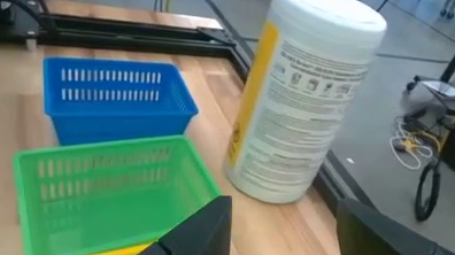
the canister at (x=305, y=93) side-to-side offset (millimetres) ... right 32
the canister at (x=305, y=93) observed depth (millimetres) ... 333
